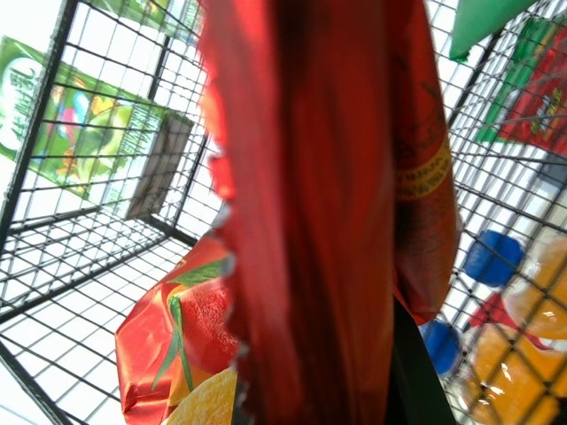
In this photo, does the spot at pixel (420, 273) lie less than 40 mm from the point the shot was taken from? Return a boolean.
False
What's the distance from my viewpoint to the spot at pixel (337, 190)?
~49 mm.
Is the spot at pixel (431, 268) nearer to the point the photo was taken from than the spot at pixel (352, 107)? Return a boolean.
False
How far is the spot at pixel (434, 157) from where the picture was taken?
~61 mm.
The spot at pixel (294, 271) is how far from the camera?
~51 mm.
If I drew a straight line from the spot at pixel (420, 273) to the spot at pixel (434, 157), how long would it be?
~27 mm.
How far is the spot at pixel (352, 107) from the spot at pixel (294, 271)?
~24 mm.
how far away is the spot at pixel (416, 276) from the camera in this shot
~76 mm.
